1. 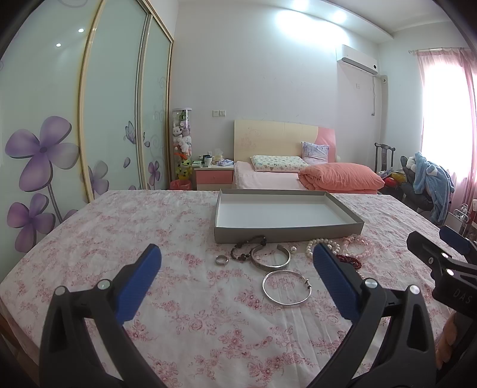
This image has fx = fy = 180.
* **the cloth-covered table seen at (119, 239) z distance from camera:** 31.3 cm.
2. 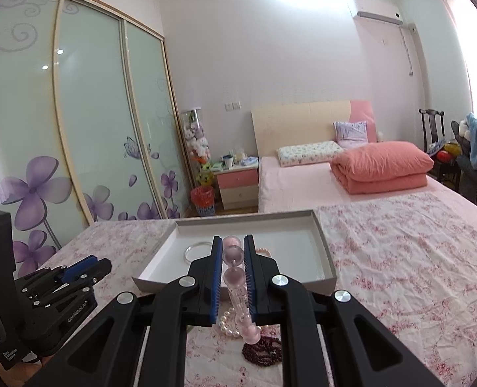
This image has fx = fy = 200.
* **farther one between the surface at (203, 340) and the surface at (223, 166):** The surface at (223, 166).
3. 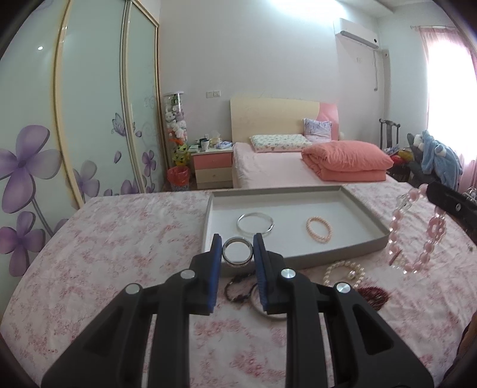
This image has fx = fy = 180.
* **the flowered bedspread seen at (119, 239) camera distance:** 30.9 cm.
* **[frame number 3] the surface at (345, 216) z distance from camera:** 35.0 cm.
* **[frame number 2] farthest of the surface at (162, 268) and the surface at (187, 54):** The surface at (187, 54).
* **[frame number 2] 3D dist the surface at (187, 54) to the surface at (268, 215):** 242.0 cm.
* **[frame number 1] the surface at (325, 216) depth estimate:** 43.9 cm.
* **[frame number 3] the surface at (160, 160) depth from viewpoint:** 208.7 cm.
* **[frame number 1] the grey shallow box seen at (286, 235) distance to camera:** 32.8 cm.
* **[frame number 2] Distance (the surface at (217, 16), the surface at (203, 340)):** 281.9 cm.
